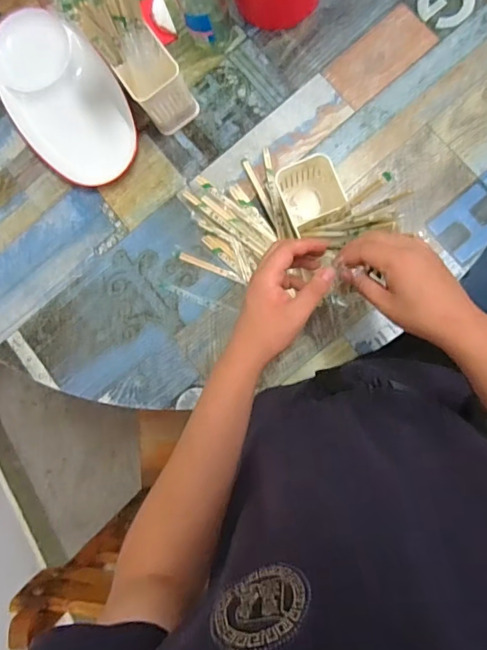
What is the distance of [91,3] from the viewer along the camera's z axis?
49.1 centimetres

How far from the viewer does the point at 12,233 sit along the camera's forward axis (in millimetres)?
747

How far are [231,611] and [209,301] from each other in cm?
49.4

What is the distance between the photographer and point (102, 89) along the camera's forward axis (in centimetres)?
71.6

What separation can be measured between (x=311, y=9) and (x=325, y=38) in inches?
2.07

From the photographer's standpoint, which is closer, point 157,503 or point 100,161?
point 157,503

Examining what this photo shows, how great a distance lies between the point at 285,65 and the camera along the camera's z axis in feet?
2.239

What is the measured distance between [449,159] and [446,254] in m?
0.140

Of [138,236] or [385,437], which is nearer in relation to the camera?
[385,437]

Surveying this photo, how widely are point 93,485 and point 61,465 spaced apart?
11.6cm

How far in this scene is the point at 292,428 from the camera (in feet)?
1.617

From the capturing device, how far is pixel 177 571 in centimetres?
39.0

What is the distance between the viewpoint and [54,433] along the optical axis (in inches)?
59.02

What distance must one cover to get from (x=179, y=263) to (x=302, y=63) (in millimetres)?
367

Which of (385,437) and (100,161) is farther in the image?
(100,161)

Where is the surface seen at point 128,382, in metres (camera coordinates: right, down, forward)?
(-0.178, 0.085, 0.732)

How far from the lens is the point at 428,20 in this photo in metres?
0.651

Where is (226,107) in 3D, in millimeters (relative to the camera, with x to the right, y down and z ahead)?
(-28, -346, 698)

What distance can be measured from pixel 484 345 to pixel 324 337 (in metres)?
0.314

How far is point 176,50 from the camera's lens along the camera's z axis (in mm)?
694

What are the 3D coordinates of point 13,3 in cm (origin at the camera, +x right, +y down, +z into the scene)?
(-38.9, -54.3, 72.7)
